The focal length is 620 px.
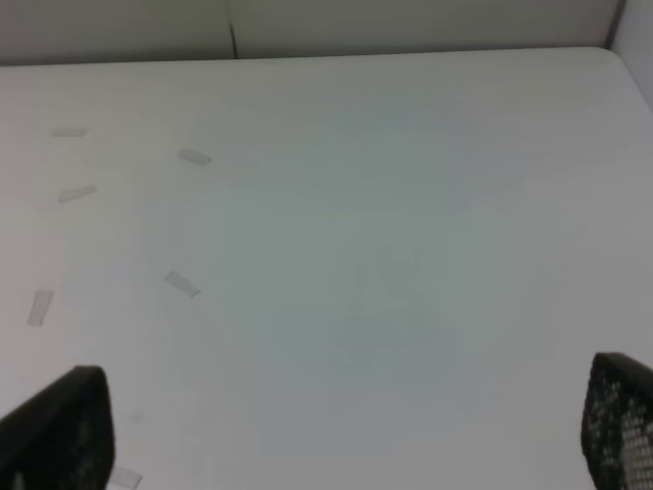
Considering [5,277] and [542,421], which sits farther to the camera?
[5,277]

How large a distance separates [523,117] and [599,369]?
532 mm

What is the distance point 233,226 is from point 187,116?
0.522 feet

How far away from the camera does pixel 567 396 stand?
405mm

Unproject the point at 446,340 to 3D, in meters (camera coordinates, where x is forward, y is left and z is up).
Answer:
(0.435, -0.082, -0.066)

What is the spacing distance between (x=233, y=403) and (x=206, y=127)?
29.5 centimetres

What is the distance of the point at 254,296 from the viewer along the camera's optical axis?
0.463m

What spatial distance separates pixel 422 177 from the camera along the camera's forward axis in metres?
0.547

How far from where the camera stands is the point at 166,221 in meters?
0.516

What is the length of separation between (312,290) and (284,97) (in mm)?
248

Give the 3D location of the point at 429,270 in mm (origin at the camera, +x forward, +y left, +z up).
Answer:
(477, -77, -18)

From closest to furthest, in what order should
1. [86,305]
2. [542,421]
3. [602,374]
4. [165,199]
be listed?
[602,374], [542,421], [86,305], [165,199]

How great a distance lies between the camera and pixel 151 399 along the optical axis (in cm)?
40.9

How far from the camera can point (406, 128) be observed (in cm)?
59.3

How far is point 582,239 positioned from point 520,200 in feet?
0.194

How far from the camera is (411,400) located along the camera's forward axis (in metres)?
0.405

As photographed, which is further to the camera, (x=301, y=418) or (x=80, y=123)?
(x=80, y=123)

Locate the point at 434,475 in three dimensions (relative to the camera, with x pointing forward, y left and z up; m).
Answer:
(0.373, -0.063, -0.136)

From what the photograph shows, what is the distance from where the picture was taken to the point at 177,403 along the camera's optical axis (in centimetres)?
40.7

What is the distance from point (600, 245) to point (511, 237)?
6.7 centimetres

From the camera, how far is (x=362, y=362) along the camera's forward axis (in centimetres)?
42.4

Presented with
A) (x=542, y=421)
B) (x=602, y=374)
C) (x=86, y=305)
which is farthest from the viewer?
(x=86, y=305)

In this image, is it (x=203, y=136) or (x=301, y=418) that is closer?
(x=301, y=418)
